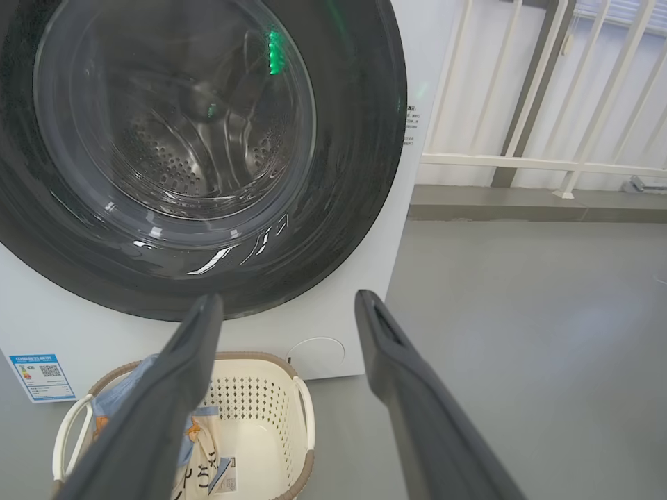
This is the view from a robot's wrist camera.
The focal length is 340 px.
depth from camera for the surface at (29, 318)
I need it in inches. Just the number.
16.1
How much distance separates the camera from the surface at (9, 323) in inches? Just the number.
16.0
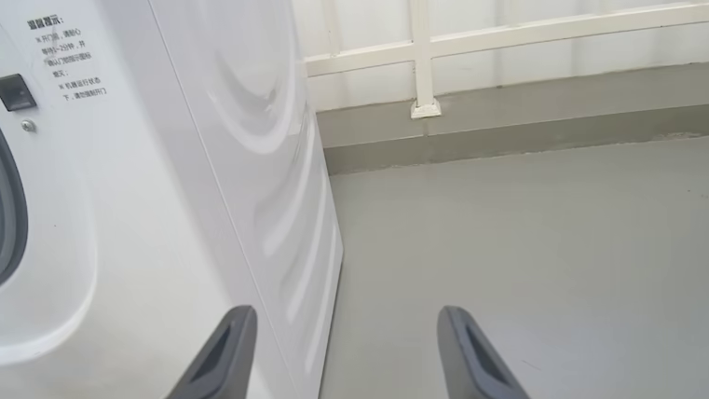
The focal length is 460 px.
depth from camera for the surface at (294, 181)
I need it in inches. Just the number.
21.5
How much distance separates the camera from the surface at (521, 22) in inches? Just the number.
41.6
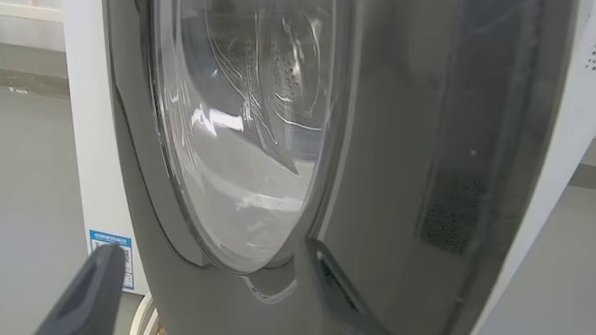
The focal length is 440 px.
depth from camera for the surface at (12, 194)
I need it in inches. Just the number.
32.2
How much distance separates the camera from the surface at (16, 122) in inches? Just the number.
42.9
